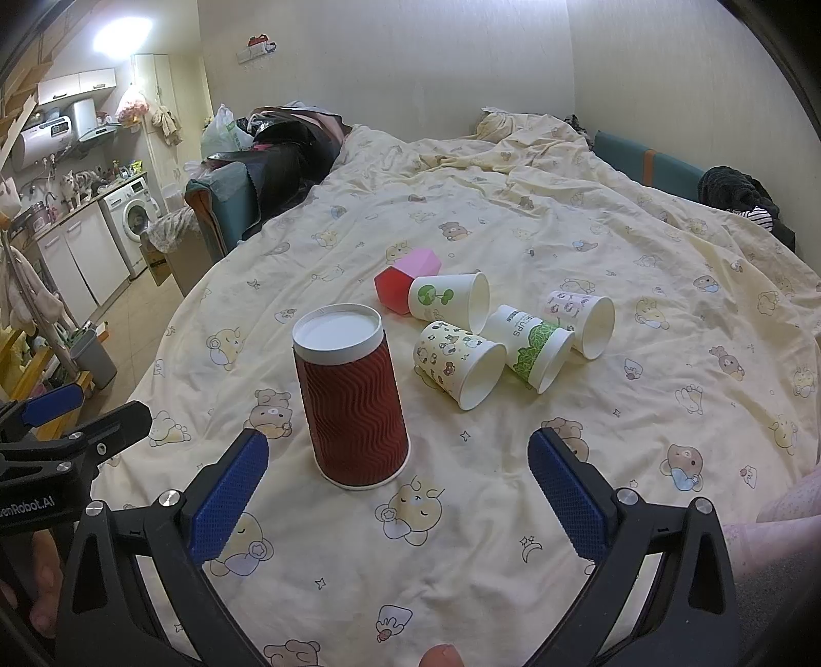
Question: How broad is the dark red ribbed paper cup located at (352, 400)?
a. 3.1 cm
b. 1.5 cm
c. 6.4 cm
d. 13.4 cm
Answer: c

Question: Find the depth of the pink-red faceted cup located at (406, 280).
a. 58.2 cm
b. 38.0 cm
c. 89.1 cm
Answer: b

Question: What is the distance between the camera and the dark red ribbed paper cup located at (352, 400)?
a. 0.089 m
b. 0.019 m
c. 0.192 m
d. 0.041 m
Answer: c

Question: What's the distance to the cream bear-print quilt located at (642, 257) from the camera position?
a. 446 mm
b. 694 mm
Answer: a

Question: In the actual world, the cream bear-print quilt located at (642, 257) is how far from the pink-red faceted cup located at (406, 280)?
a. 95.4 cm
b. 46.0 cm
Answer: b

